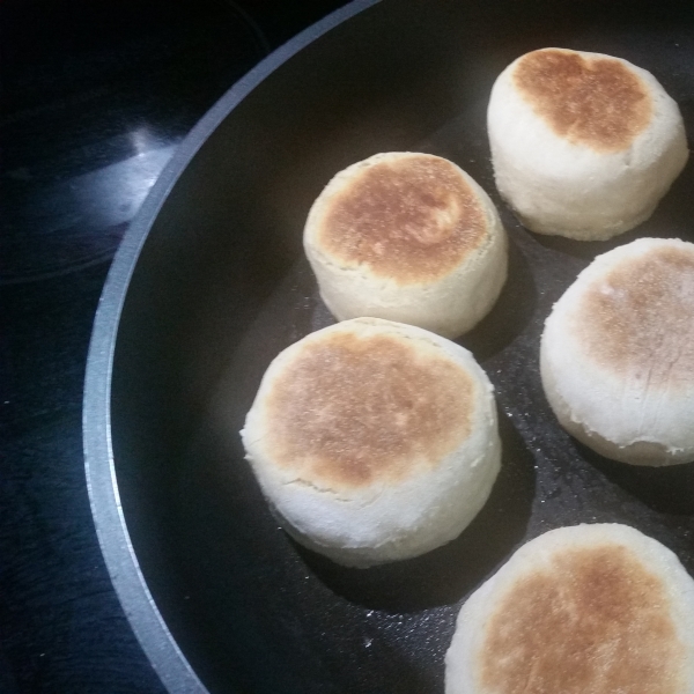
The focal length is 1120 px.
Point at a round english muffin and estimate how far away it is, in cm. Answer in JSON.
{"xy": [374, 441], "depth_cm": 32.4}
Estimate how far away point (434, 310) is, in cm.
35.3
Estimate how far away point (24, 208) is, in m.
0.415
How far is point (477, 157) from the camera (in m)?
0.408
